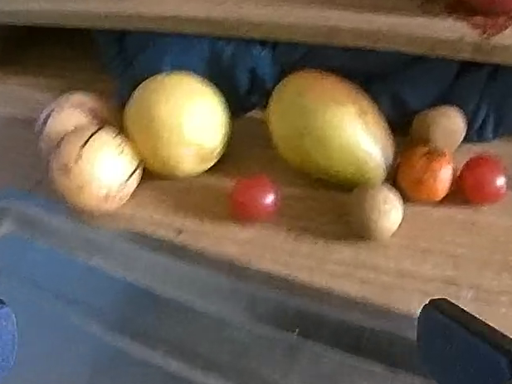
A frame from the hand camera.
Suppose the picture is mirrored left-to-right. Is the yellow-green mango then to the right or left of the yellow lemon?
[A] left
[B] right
A
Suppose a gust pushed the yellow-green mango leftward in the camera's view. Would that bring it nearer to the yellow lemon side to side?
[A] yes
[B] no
A
